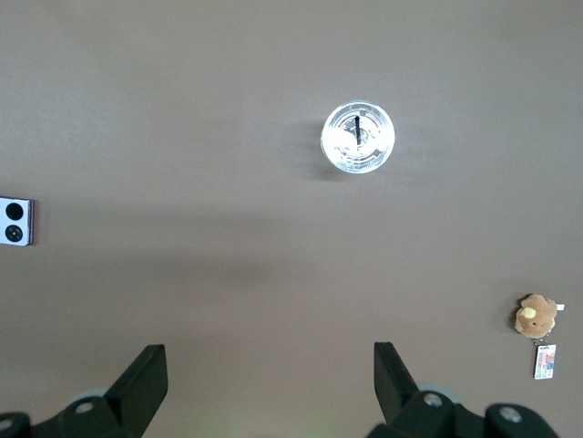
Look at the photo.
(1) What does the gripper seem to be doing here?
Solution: Possibly getting ready to pick something up; it holds nothing visible
(2) Compute the depth of the phone at pixel x=16, y=222 in camera coordinates. In m, please.
Solution: 0.629 m.
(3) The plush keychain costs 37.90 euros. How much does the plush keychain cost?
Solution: 37.90 euros
(4) Tell me the distance from the camera to pixel x=62, y=194. In m, please.
Solution: Somewhere near 0.639 m.
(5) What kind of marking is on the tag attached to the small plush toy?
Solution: A colourful print on white
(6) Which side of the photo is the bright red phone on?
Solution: The phone is on the left, but it's pale, not red
(7) From where this photo was taken, how far away is pixel x=509, y=287 in m?
Solution: I'd estimate 0.648 m.
